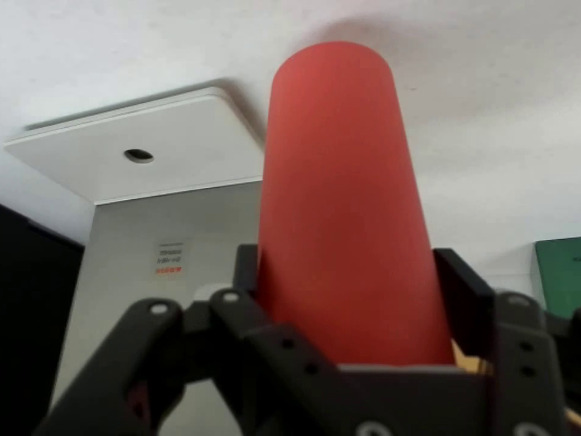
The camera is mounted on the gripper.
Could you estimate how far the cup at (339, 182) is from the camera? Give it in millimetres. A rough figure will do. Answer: 158 mm
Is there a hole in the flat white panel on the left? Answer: Yes, the white panel has a small dark hole in it.
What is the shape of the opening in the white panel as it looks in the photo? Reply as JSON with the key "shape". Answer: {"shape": "oval"}
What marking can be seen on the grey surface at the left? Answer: A small label with red and dark print
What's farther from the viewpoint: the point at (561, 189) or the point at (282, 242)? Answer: The point at (561, 189)
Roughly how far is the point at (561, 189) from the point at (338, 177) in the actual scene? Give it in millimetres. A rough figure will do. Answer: 299 mm
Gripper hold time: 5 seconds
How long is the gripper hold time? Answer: 5 seconds
